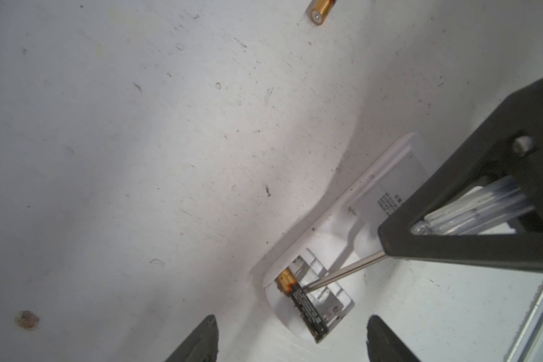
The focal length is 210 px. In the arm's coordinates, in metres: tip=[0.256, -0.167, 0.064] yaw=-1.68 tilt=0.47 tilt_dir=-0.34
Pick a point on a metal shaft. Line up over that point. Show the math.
Metal shaft: at (346, 271)
Spot straight below the gripper: (278, 290)
Gap right in the image ≈ 0.040 m
Gap up in the image ≈ 0.013 m
Image right, in the arm's axes = (cos(yaw), sin(yaw)) = (cos(-1.68), sin(-1.68)) = (-0.109, -0.994)
Image up, in the arm's axes = (-sin(yaw), cos(yaw)) = (0.994, -0.109)
Move = gap right × image right + gap up × image up = 0.040 × (-0.109, -0.994) + 0.013 × (0.994, -0.109) = (0.009, -0.041) m
New position = tip + move = (0.256, -0.167) + (0.009, -0.041) = (0.265, -0.208) m
Length of the move = √(0.009² + (-0.041)²) = 0.042 m
Already lined up (within 0.02 m)? 0.042 ≥ 0.02, so no
